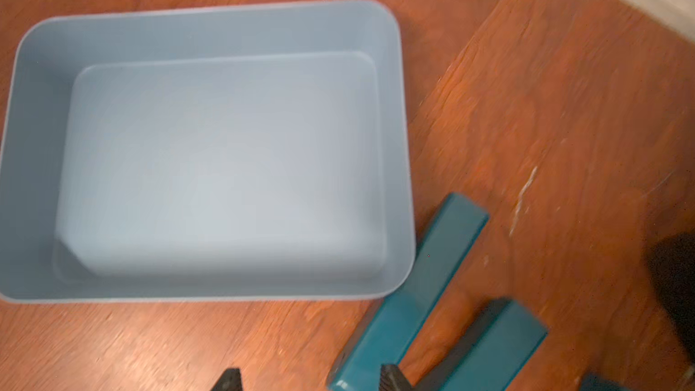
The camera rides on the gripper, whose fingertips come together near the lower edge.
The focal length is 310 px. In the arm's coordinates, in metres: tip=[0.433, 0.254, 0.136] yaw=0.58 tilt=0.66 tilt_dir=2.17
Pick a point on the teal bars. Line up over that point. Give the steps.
Teal bars: at (411, 296)
Going straight down, the gripper lands at: (323, 327)
Gap right in the picture: about 0.053 m
Gap up in the picture: about 0.021 m
Picture right, in the arm's axes = (cos(yaw), sin(yaw)) = (cos(0.58), sin(0.58)) = (0.836, 0.548)
Picture up, in the arm's axes = (-sin(yaw), cos(yaw)) = (-0.548, 0.836)
Move = gap right * picture right + gap up * picture up = 0.053 * (0.836, 0.548) + 0.021 * (-0.548, 0.836) = (0.033, 0.047) m
Target = tip + move = (0.433, 0.254) + (0.033, 0.047) = (0.466, 0.301) m
Distance to move = sqrt(0.033^2 + 0.047^2) = 0.057 m
Already lined up (within 0.02 m)? 0.057 >= 0.02, so no
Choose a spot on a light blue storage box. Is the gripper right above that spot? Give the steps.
Light blue storage box: at (35, 133)
Going straight down, the gripper lands at: (323, 327)
Gap right in the picture: about -0.208 m
Gap up in the picture: about 0.126 m
Picture right, in the arm's axes = (cos(yaw), sin(yaw)) = (cos(0.58), sin(0.58)) = (0.836, 0.548)
Picture up, in the arm's axes = (-sin(yaw), cos(yaw)) = (-0.548, 0.836)
Move = gap right * picture right + gap up * picture up = -0.208 * (0.836, 0.548) + 0.126 * (-0.548, 0.836) = (-0.243, -0.009) m
Target = tip + move = (0.433, 0.254) + (-0.243, -0.009) = (0.190, 0.245) m
Distance to move = sqrt((-0.243)^2 + (-0.009)^2) = 0.243 m
Lined up (within 0.02 m)? 0.243 >= 0.02, so no
